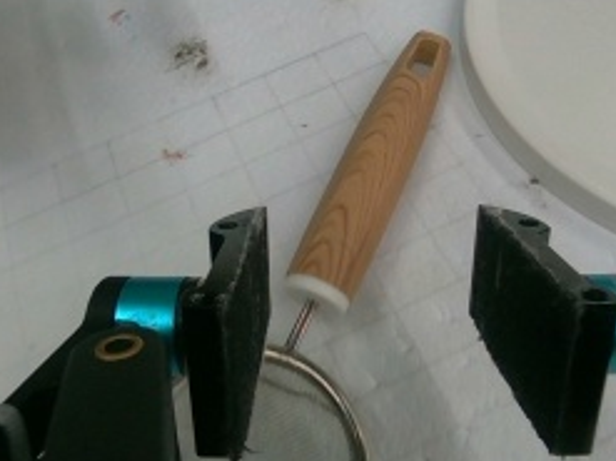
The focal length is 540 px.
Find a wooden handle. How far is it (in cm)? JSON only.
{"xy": [355, 210], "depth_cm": 16.9}
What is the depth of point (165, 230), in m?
0.201
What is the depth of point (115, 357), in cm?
6.5
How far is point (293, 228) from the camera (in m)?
0.194
